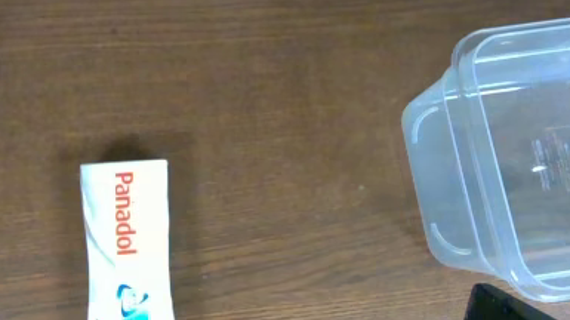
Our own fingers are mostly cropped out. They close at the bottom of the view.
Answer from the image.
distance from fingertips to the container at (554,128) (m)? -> 0.334
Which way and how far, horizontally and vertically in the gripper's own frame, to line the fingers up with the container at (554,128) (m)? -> right: 0.226, down: 0.066
